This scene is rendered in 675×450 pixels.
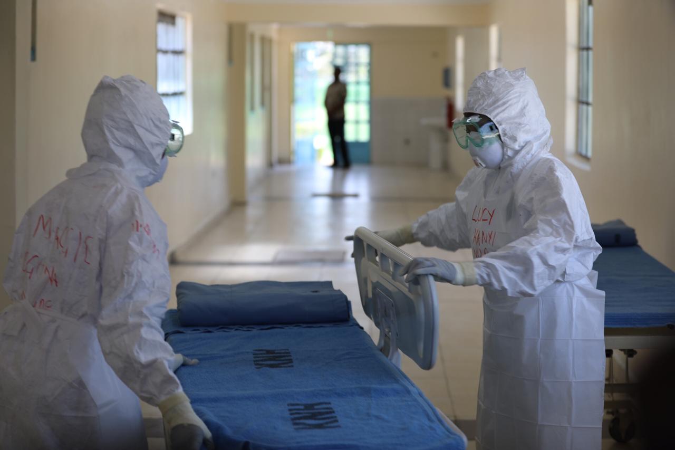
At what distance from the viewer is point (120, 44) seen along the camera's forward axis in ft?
16.8

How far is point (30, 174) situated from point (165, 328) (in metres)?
1.42

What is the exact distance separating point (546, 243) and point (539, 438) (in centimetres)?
65

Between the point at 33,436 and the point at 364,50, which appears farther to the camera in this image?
the point at 364,50

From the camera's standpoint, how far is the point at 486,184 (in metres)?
2.63

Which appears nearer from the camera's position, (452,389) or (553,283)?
(553,283)

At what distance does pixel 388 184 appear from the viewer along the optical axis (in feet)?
36.7

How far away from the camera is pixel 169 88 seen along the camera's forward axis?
6539mm

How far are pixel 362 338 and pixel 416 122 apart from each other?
1196 cm

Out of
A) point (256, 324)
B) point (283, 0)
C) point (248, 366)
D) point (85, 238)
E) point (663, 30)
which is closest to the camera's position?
point (85, 238)

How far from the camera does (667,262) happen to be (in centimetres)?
364

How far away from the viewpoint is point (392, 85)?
558 inches

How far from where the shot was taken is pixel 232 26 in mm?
9070

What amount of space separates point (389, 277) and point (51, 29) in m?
2.38

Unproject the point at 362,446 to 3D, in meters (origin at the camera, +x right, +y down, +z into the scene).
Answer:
(0.05, 0.48, 1.82)

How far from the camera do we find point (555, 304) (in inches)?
95.9

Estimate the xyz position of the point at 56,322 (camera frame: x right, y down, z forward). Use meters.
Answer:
(-0.67, 0.23, 1.98)

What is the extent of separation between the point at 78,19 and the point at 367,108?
1023 centimetres

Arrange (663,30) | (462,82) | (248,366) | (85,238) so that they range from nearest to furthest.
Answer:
(85,238), (248,366), (663,30), (462,82)

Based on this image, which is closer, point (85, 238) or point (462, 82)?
point (85, 238)

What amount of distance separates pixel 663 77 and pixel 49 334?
285cm

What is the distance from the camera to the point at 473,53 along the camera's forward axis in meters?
10.7

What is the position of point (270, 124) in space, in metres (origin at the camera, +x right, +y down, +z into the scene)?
(-1.06, -1.59, 13.08)
